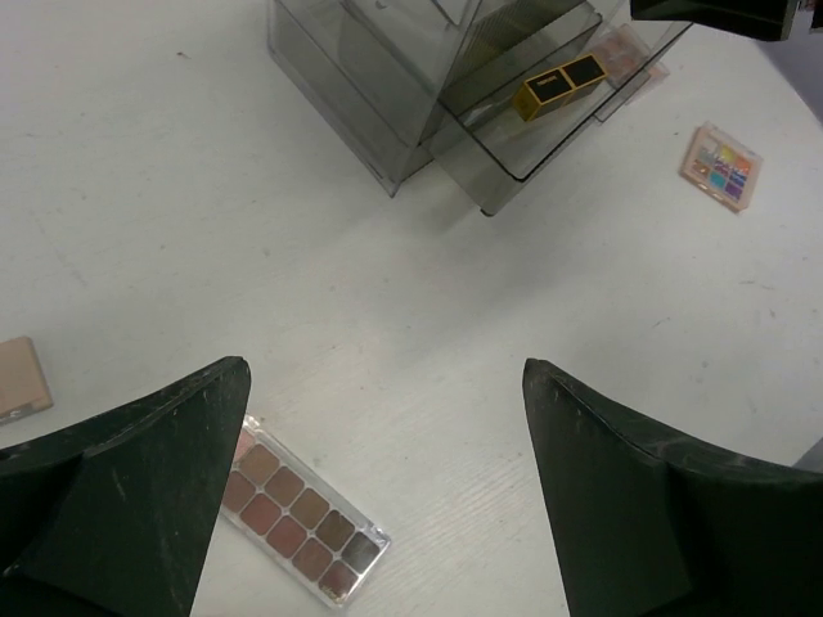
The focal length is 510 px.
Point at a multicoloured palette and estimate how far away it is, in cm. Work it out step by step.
Position in the image: (722, 166)
Edge pixels: (690, 146), (753, 188)
Size in the image = sqrt((753 - 690)**2 + (188 - 146)**2) = 76 px
Physical size ~ 7.6 cm
Depth = focal length * physical size / size in the image = 510 * 7.6 / 76 = 51.0 cm
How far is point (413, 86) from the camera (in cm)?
31.0
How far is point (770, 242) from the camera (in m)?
0.484
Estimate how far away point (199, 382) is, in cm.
12.1
